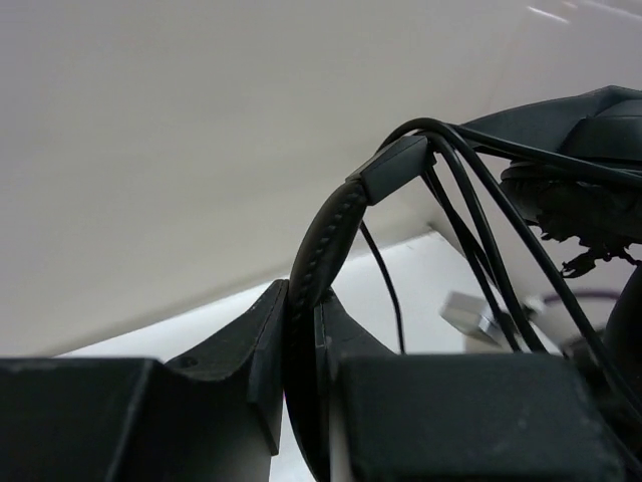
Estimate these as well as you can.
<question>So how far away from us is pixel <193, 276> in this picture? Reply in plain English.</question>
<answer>The depth of pixel <193, 276> is 27.6 inches.</answer>
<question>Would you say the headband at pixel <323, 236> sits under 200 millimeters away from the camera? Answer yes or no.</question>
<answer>Yes.</answer>
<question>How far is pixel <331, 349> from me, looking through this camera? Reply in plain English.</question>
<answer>The distance between the lens and pixel <331, 349> is 3.3 inches.</answer>
